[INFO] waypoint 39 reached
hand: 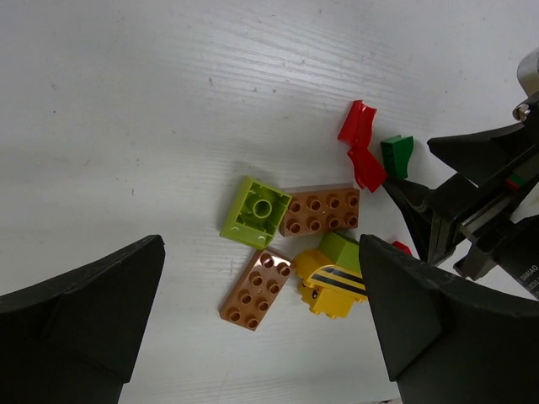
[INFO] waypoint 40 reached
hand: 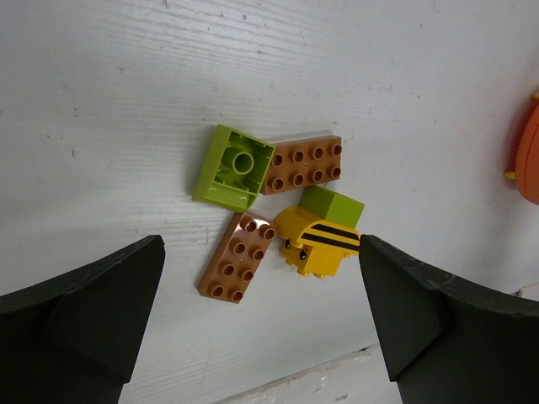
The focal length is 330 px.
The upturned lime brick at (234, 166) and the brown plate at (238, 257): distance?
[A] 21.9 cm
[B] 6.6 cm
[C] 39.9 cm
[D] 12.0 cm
[B] 6.6 cm
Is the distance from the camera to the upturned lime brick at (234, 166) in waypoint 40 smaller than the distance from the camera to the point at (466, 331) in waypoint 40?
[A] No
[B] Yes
[A] No
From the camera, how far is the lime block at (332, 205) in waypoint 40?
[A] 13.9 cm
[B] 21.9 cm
[B] 21.9 cm
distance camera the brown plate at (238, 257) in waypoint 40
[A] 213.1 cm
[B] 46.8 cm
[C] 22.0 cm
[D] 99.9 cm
[C] 22.0 cm
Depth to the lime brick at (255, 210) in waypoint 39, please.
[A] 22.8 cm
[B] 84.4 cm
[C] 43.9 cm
[A] 22.8 cm
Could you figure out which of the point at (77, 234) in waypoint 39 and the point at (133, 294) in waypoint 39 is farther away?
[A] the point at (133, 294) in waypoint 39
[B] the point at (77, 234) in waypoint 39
[B] the point at (77, 234) in waypoint 39
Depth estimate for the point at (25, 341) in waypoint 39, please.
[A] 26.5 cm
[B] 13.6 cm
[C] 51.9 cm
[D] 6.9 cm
[D] 6.9 cm
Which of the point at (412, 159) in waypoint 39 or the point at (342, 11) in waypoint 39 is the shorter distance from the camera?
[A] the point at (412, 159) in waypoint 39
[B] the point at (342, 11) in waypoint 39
[B] the point at (342, 11) in waypoint 39
